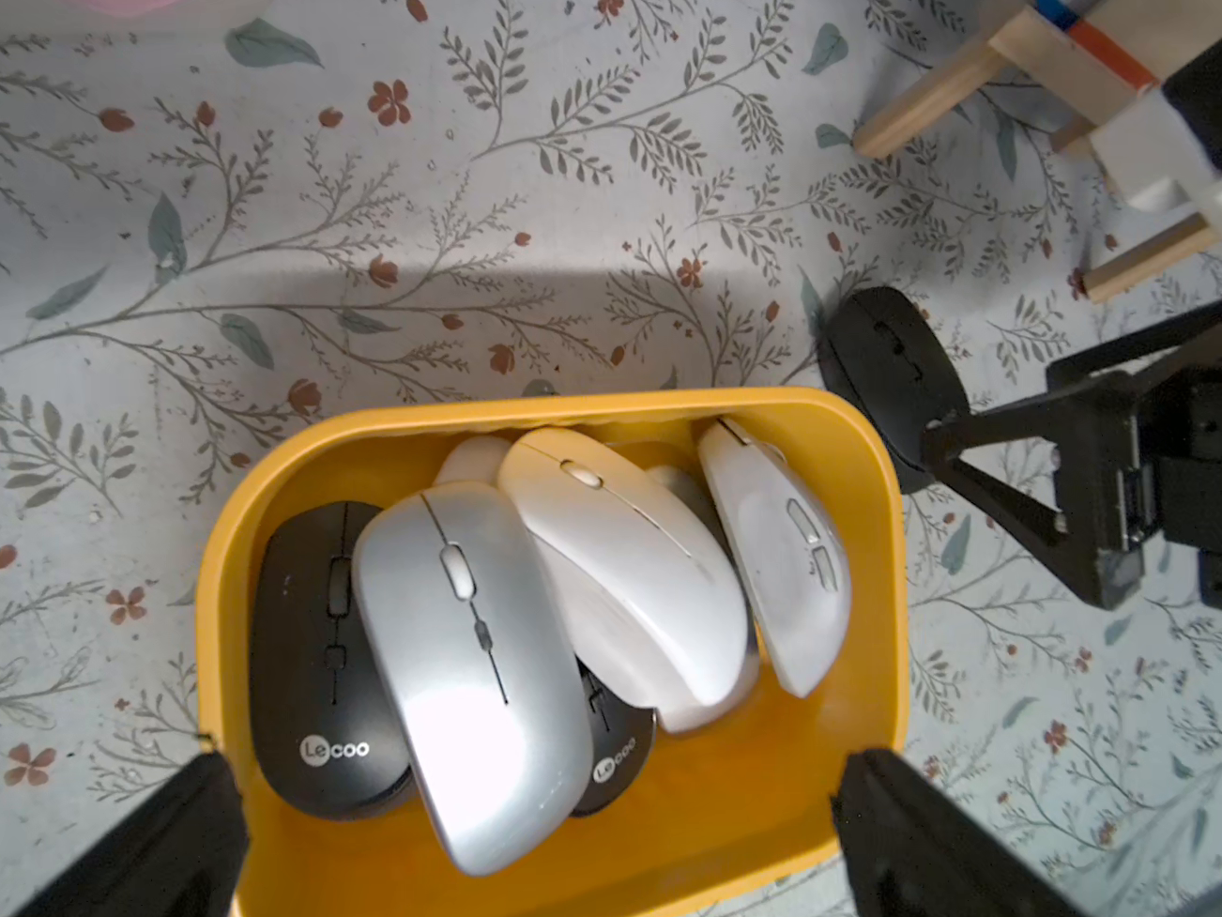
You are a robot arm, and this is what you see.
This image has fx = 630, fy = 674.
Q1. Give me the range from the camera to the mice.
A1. 17.7 cm

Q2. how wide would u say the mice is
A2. 5.4 cm

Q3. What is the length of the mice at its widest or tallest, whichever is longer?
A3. 10.6 cm

